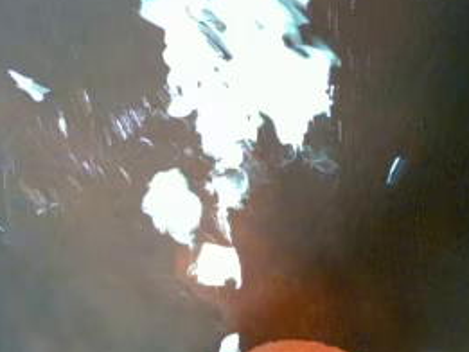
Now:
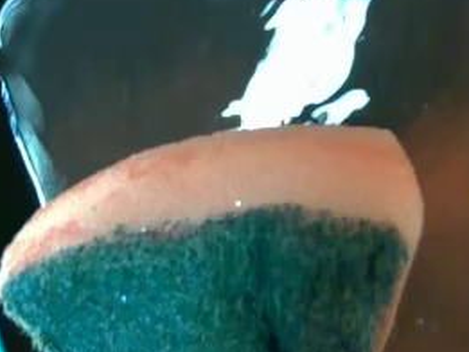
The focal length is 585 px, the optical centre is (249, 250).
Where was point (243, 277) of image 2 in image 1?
moved
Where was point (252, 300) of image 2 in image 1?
moved
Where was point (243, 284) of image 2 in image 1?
moved
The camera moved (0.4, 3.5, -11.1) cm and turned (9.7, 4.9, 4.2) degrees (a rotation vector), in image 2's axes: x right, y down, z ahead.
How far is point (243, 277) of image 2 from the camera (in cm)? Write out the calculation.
Same point in image 1: it moved, so can't triangulate
Depth by eye ≈ 7.3 cm
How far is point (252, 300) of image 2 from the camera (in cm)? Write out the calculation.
Same point in image 1: it moved, so can't triangulate
Depth by eye ≈ 7.3 cm
